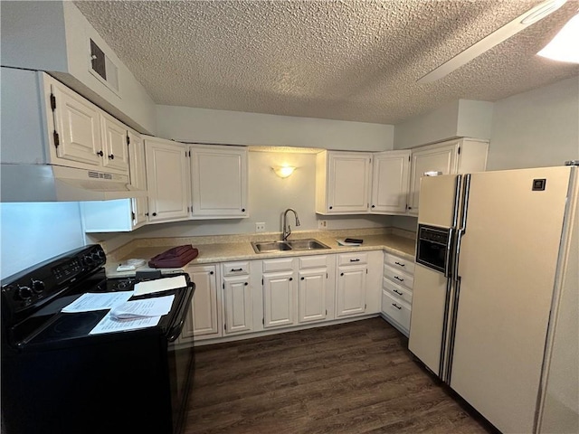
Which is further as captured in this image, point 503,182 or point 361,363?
point 361,363

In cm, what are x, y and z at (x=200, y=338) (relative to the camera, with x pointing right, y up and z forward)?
(-89, -122, 237)

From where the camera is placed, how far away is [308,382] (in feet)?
6.40

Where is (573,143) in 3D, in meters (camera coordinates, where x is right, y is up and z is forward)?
(2.08, 0.54, 1.74)

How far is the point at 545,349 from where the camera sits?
4.18 feet

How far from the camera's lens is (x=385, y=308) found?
2.79m

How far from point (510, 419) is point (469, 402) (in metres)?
0.27

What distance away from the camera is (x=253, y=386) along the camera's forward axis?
1.91m

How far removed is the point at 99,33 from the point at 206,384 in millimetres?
2465

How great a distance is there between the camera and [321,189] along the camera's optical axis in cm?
303

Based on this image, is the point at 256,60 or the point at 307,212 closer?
the point at 256,60

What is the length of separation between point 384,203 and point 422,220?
39.7 inches

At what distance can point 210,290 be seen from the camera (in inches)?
90.2

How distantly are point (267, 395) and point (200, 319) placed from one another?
926 mm

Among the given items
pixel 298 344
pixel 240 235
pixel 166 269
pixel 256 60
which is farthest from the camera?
pixel 240 235

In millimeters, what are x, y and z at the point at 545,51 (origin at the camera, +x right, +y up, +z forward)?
(1147, 741, 1061)

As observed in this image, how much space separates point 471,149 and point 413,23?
1.59 m

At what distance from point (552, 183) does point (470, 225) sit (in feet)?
1.55

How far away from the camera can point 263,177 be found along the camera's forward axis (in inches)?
117

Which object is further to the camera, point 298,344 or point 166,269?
point 298,344

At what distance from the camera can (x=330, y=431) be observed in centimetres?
156

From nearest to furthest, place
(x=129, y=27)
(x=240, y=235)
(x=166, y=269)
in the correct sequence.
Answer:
(x=129, y=27), (x=166, y=269), (x=240, y=235)

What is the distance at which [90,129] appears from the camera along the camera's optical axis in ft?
4.28
